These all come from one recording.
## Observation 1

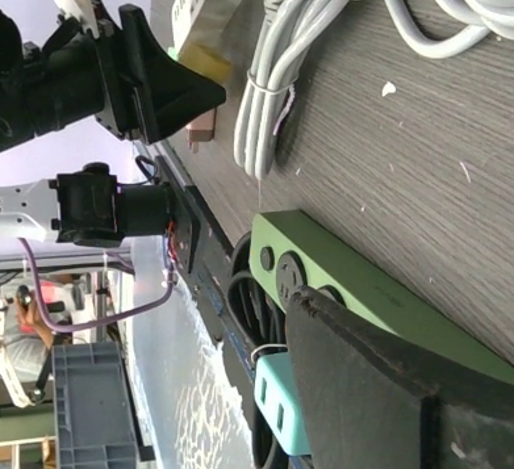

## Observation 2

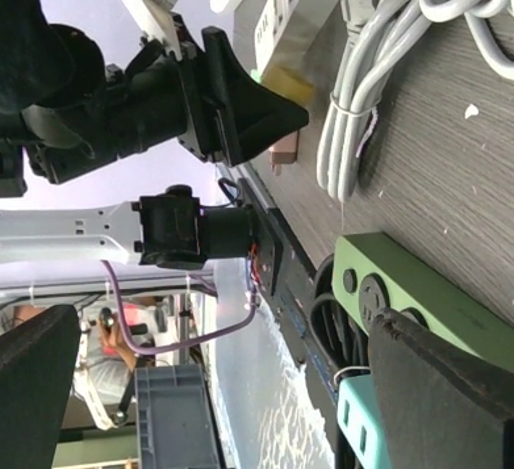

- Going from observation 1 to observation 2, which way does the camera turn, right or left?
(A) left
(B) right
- (A) left
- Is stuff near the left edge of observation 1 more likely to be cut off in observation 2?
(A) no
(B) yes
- (A) no
